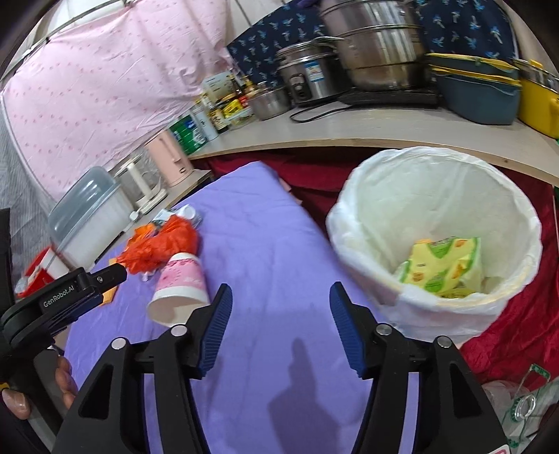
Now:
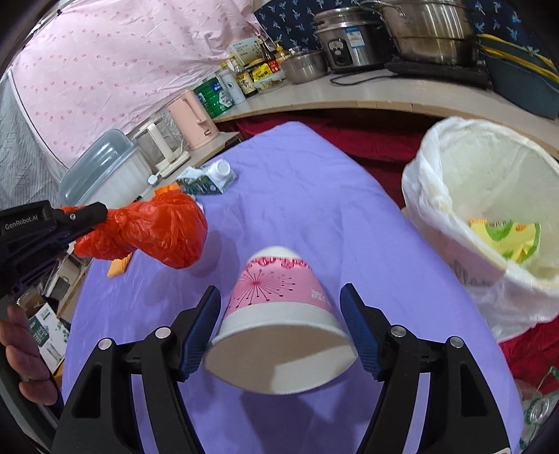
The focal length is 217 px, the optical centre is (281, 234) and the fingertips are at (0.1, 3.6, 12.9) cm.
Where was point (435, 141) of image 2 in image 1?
[354, 180]
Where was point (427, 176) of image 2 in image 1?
[340, 215]
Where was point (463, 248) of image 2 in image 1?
[366, 277]
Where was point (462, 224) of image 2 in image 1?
[366, 256]
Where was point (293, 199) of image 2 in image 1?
[241, 240]
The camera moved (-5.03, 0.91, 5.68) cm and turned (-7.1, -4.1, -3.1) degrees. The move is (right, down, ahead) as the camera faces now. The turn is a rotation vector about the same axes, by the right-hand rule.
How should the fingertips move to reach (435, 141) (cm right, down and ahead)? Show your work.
In image 1: (354, 180)
Lens distortion: too large to triangulate
Depth ≈ 16.7 cm
Right of the camera ≈ 16.0 cm
Down from the camera ≈ -9.7 cm
Offset = (right, down, depth) - fingertips = (16.0, -9.7, 16.7) - (0.1, 3.6, 12.9) = (15.9, -13.3, 3.8) cm
Between the fingers? no
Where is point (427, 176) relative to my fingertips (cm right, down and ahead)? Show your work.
In image 1: (340, 215)
Lens distortion: too large to triangulate
Depth ≈ 15.8 cm
Right of the camera ≈ 13.2 cm
Down from the camera ≈ -5.3 cm
Offset = (right, down, depth) - fingertips = (13.2, -5.3, 15.8) - (0.1, 3.6, 12.9) = (13.1, -8.9, 2.9) cm
Between the fingers? no
